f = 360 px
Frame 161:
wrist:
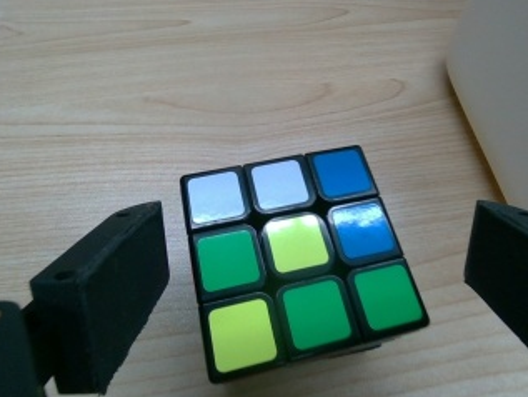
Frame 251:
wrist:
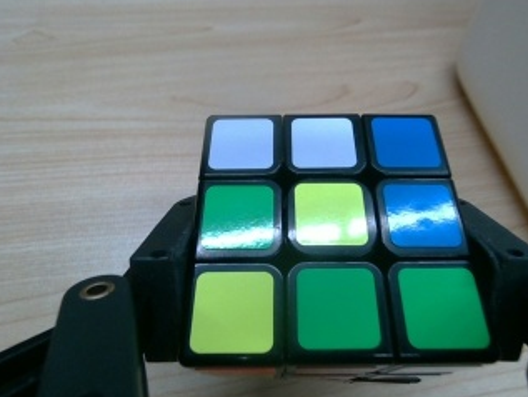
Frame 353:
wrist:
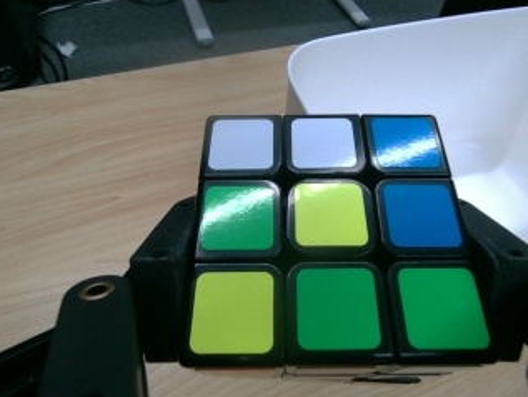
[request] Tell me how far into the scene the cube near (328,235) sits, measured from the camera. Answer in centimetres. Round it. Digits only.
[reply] 8
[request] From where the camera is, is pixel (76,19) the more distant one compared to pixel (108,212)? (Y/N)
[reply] Y.
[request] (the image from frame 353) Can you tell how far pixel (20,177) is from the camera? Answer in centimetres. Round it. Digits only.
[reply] 34
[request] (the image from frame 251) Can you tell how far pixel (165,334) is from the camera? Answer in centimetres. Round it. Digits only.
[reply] 7
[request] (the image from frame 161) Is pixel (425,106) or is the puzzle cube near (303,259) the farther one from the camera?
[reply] pixel (425,106)
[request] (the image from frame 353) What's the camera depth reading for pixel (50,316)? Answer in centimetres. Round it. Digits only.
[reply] 27
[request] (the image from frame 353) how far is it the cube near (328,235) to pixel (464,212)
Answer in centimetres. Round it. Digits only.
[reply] 4
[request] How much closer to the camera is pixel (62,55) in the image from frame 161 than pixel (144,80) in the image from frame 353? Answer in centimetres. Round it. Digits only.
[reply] 22
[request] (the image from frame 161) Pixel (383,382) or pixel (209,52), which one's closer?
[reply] pixel (383,382)
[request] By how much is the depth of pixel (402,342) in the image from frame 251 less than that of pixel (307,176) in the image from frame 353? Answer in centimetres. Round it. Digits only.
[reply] 2
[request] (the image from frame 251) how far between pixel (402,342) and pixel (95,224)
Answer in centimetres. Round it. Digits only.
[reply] 14
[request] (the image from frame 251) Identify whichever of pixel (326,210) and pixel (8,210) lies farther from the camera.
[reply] pixel (8,210)
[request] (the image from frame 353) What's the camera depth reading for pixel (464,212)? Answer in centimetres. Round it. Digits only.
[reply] 8
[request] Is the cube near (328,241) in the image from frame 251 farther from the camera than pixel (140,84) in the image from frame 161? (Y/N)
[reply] N.
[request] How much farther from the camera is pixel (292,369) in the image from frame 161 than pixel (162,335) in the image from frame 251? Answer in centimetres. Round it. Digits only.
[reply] 6
